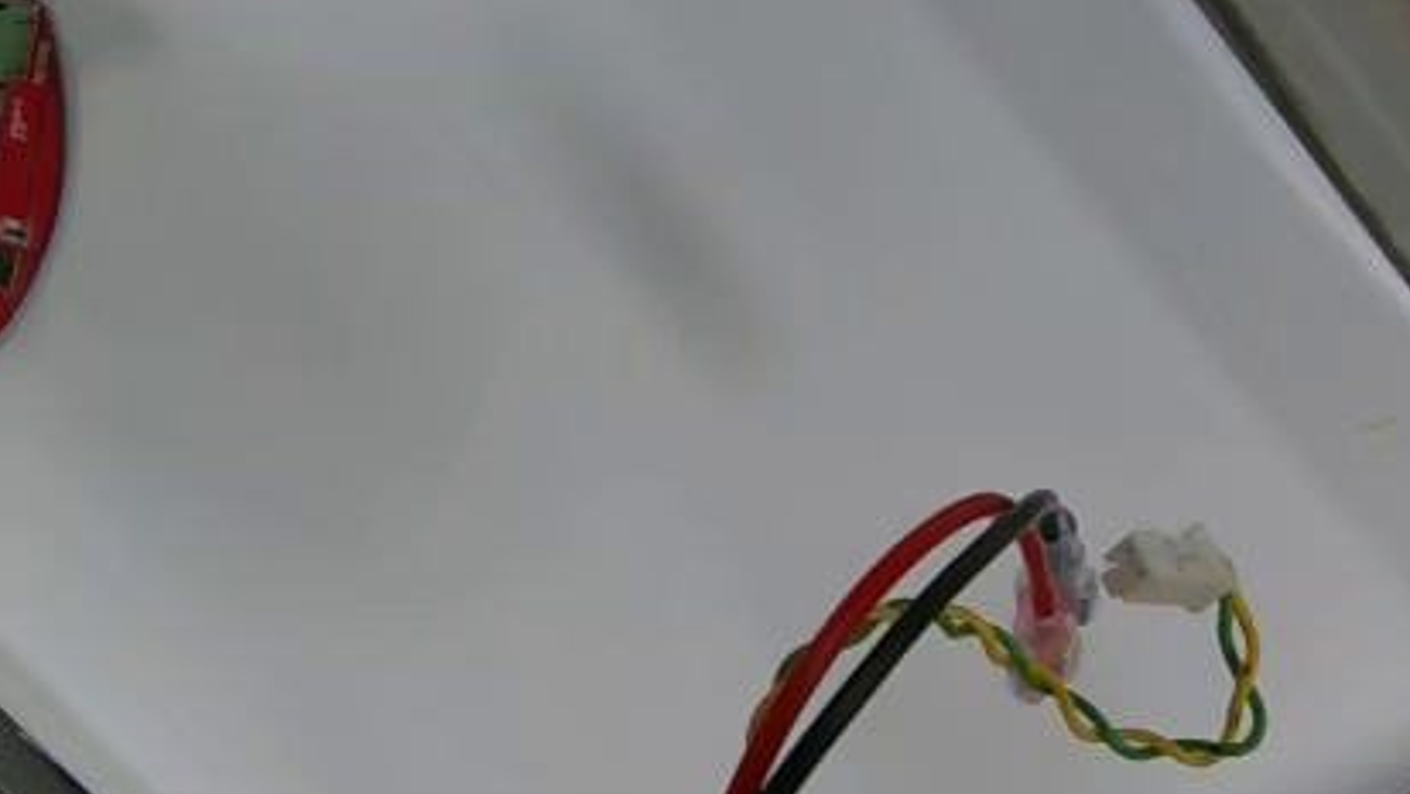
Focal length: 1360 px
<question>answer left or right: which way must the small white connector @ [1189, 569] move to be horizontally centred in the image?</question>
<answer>left</answer>
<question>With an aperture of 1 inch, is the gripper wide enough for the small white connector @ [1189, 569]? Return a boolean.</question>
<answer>True</answer>
